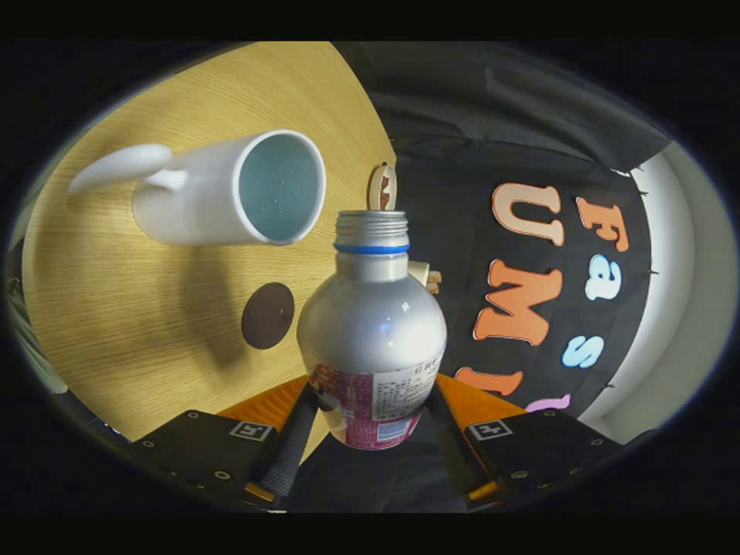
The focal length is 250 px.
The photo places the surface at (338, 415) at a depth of 110mm.
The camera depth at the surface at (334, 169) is 413mm.
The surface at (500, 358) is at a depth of 797mm.
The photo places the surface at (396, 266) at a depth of 99mm.
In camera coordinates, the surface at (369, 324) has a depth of 91mm.
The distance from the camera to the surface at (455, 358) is 847mm.
